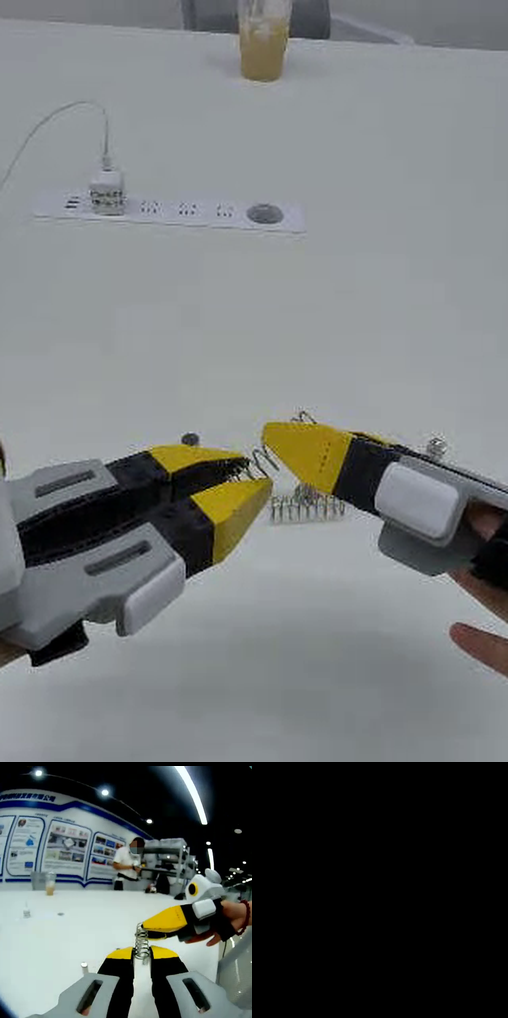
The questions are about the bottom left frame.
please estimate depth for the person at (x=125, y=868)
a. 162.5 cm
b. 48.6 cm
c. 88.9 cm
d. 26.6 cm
a. 162.5 cm
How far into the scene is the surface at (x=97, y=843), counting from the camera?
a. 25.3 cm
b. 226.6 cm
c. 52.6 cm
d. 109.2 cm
b. 226.6 cm
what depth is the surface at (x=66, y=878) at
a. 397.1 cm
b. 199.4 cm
b. 199.4 cm
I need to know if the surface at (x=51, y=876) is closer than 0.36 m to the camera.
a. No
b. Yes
a. No
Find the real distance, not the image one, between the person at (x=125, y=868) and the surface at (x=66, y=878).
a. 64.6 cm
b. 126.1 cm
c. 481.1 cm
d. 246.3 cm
b. 126.1 cm
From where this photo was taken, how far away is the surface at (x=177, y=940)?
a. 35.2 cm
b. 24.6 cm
a. 35.2 cm
